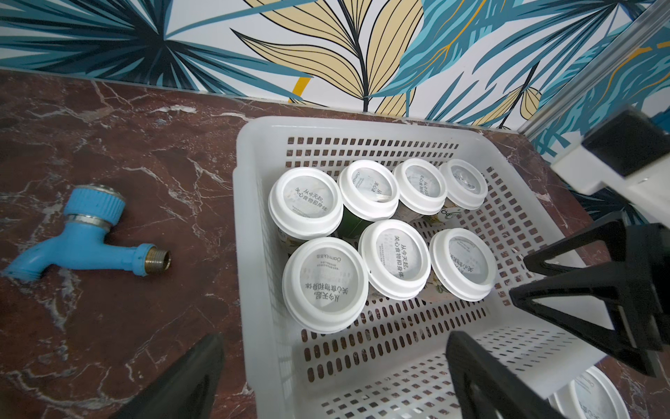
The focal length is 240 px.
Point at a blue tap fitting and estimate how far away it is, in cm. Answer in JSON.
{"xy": [83, 239], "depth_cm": 20.3}
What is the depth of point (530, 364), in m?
0.197
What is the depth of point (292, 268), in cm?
18.3
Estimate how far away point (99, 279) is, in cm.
21.3
